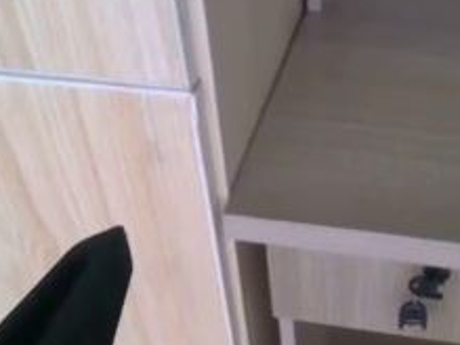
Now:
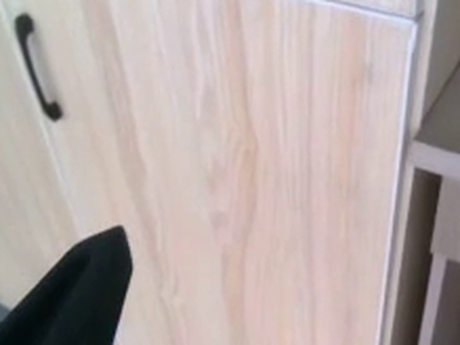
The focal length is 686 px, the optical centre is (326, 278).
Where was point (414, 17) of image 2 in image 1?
[190, 88]
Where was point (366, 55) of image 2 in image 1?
[148, 134]
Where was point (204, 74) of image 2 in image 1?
out of view
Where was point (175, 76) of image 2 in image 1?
out of view
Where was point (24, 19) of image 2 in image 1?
out of view
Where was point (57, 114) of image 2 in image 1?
out of view
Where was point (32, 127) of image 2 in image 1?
out of view
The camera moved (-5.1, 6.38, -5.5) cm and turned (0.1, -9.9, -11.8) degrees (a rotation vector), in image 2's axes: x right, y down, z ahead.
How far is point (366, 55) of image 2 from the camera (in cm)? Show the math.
Match in image 1: (148, 134)
Lens distortion: small
Corrected for the turn = (148, 134) rotated by (-0.1, 9.9, 11.8) degrees = (301, 118)
Disparity in x = 301 - 366 = -65 px
Pixels from centre = 301 - 326 = -25 px
Depth = (focal length × move right - pixels from centre × move ahead) / disparity = (686 × (-5.1) - (-25) × (-5.5)) / (-65) = (-3498.6 - 137.5) / (-65) = -3636.1 / (-65) = 55.9 cm
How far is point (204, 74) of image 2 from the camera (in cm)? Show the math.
Match in image 1: out of view, so can't triangulate
Depth ≈ 63.8 cm
